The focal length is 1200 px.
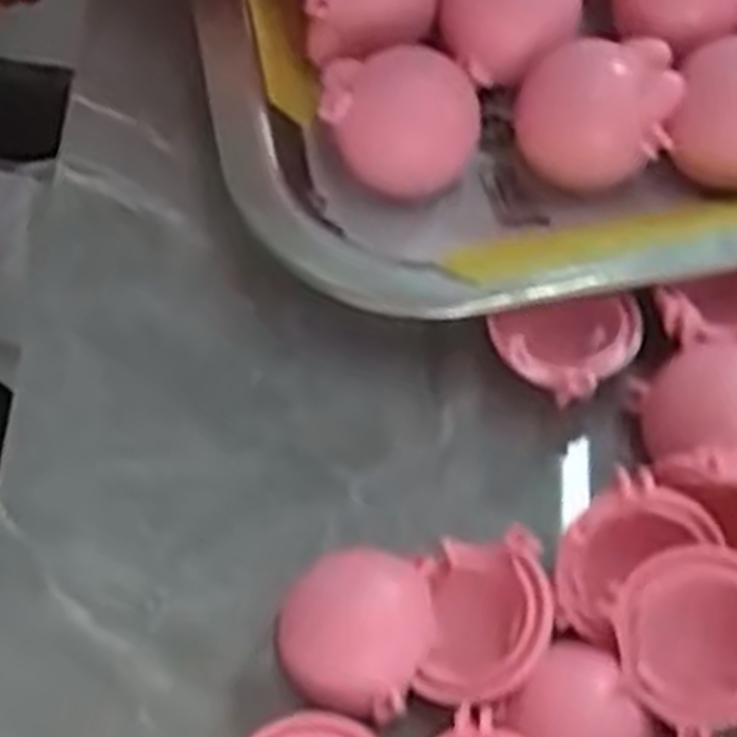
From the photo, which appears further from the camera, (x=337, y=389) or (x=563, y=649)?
(x=337, y=389)

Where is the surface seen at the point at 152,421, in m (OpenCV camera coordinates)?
(-0.043, 0.011, 0.240)

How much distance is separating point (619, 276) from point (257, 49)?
0.089 m

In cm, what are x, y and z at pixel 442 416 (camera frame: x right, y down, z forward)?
(1.5, 1.0, 24.0)

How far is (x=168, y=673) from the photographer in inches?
8.44

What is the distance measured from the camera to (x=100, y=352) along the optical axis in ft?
0.814

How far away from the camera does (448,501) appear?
23.0 centimetres

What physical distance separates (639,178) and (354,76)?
6.3 centimetres

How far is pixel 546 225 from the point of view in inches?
9.92

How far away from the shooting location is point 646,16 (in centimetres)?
25.9

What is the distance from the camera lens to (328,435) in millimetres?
238

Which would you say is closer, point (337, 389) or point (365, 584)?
point (365, 584)

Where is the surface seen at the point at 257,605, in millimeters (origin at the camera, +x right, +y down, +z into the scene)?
(-20, 44, 219)

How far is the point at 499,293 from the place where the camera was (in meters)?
0.228

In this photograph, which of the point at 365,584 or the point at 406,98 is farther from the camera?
the point at 406,98

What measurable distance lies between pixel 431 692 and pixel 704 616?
0.048 m

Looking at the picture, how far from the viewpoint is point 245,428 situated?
24.0 cm

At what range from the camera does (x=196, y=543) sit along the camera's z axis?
0.744 ft

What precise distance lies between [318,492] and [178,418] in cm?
3.3

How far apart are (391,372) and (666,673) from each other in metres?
0.082

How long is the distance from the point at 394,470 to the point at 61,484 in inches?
2.54
